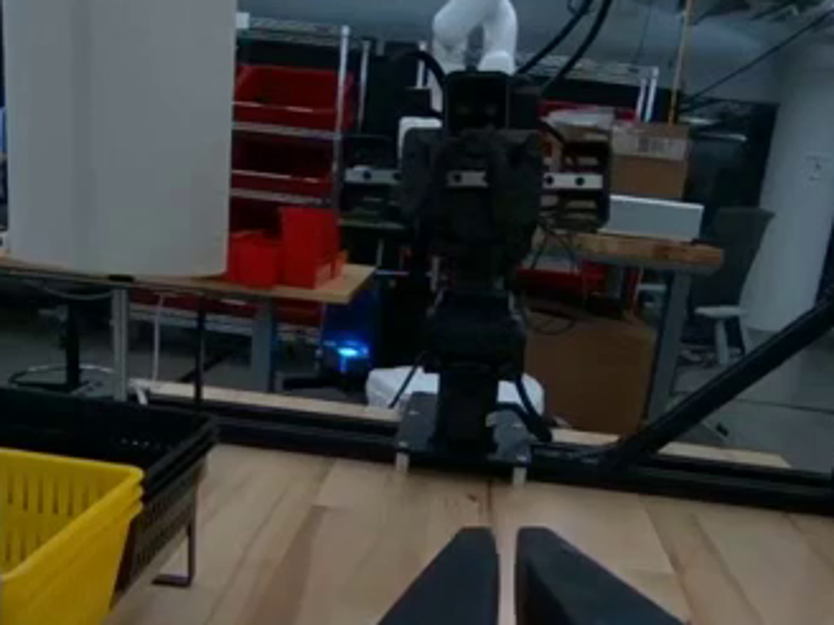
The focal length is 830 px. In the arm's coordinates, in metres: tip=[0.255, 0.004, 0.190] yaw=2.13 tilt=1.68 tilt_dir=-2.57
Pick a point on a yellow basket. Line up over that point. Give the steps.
Yellow basket: at (47, 616)
Spot straight below the gripper: below the image
Offset right in the image ≈ -0.144 m
Offset up in the image ≈ 0.180 m
Image right, in the arm's axes = (cos(yaw), sin(yaw)) = (cos(2.13), sin(2.13)) = (-0.531, 0.848)
Image up, in the arm's axes = (-sin(yaw), cos(yaw)) = (-0.848, -0.531)
Move = offset right · image right + offset up · image up = -0.144 · (-0.531, 0.848) + 0.180 · (-0.848, -0.531) = (-0.076, -0.218) m
New position = tip + move = (0.255, 0.004) + (-0.076, -0.218) = (0.179, -0.214) m
Distance to move = √((-0.076)² + (-0.218)²) = 0.231 m
Lined up to begin with (within 0.02 m)? 0.231 ≥ 0.02, so no
